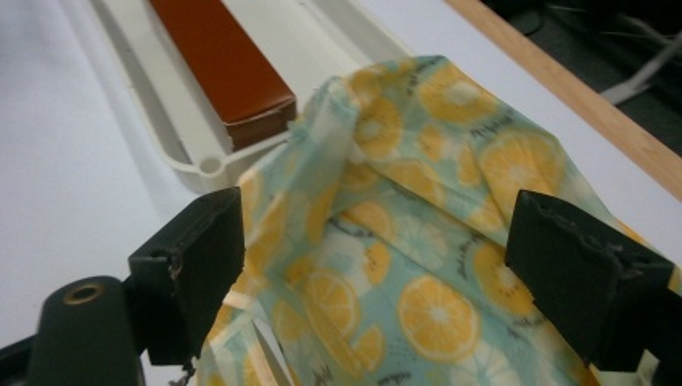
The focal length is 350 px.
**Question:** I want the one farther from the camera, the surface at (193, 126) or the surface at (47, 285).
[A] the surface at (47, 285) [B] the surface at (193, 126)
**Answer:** [B] the surface at (193, 126)

